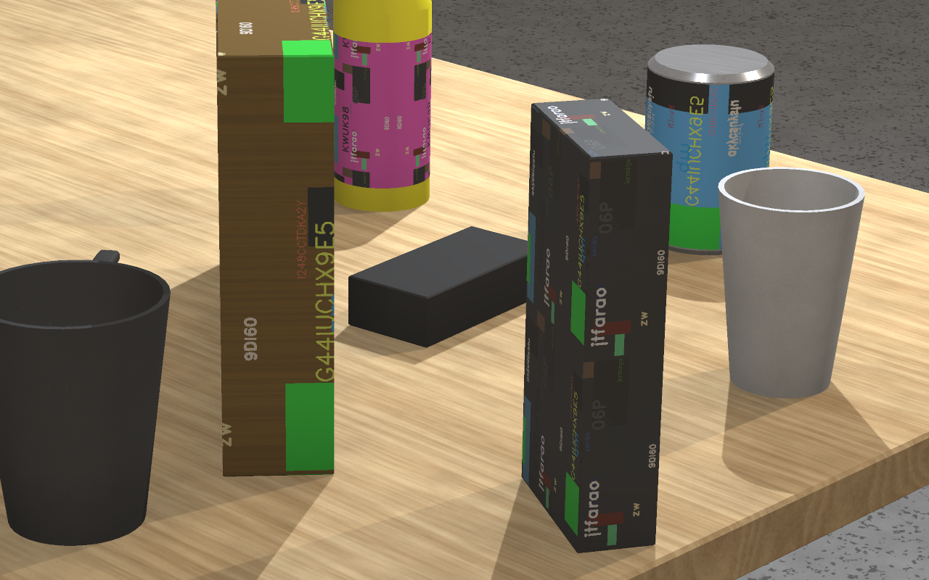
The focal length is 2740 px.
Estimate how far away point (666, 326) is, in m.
1.496
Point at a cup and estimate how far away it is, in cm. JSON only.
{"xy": [786, 275], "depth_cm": 137.1}
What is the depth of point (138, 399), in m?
1.209
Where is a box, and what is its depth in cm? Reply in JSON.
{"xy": [595, 321], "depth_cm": 118.8}
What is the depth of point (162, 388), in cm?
140.1
